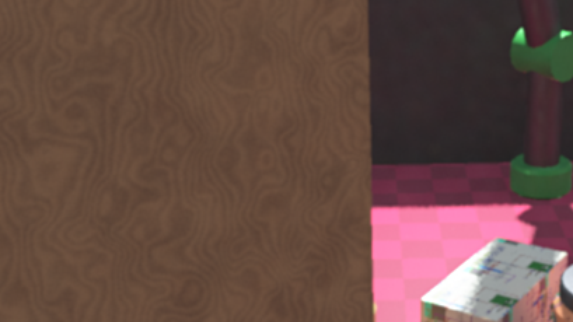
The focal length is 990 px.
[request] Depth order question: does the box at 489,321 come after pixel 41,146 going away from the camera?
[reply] Yes
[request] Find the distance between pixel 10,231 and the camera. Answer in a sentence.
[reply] The camera is separated from pixel 10,231 by 34.5 centimeters.
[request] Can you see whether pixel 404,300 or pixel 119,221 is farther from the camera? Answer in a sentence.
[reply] Out of pixel 404,300 and pixel 119,221, the one further from the camera is pixel 404,300.
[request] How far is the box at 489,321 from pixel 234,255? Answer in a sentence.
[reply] The Euclidean distance from the box at 489,321 to pixel 234,255 measures 36.0 centimeters.
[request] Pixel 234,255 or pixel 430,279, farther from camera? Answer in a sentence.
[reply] From the camera's viewpoint, the farther of pixel 234,255 and pixel 430,279 is pixel 430,279.
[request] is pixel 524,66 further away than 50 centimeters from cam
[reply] Yes
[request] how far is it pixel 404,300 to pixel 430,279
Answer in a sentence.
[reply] Pixel 430,279 lies at a distance from pixel 404,300 of about 4.9 centimeters.
